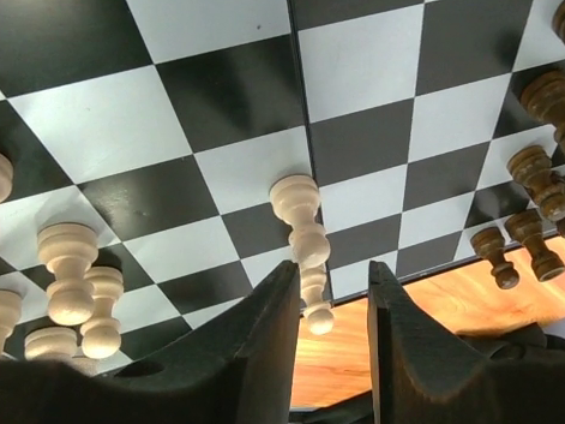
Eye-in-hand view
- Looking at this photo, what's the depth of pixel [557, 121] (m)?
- about 0.146 metres
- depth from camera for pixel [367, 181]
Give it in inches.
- about 6.9 inches
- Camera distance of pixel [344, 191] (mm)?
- about 178 millimetres
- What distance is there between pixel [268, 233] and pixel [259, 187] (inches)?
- about 1.1 inches
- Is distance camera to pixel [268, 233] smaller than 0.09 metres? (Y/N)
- N
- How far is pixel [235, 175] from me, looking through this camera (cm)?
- about 15.7 centimetres
